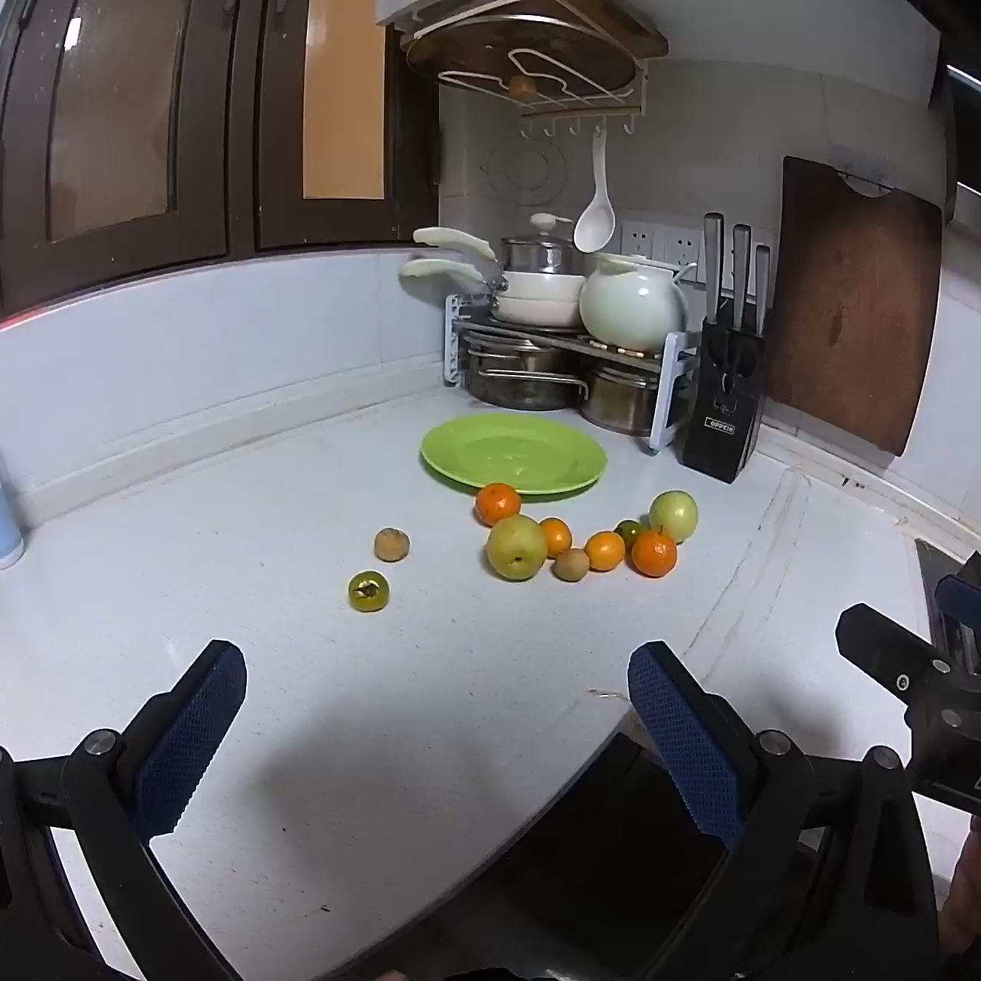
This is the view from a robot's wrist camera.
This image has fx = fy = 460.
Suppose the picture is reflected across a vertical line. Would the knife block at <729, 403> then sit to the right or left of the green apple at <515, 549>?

Left

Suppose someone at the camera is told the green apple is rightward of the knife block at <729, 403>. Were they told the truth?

No

